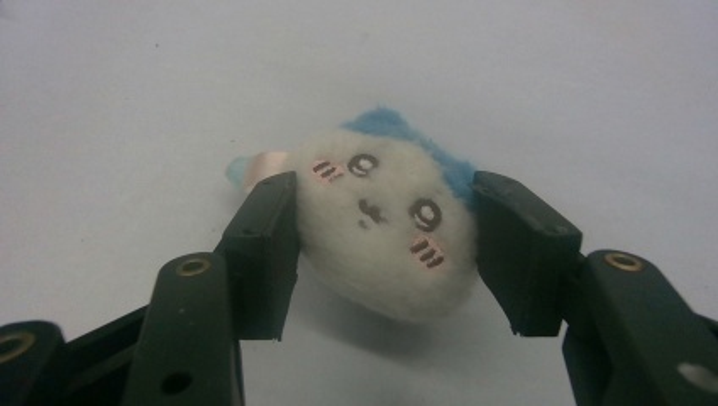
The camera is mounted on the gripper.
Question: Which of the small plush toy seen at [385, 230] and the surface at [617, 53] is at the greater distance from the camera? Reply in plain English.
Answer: The more distant is the surface at [617, 53].

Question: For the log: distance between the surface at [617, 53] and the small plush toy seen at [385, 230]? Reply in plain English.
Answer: Best guess: 6.6 inches.

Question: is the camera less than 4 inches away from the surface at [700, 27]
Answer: no

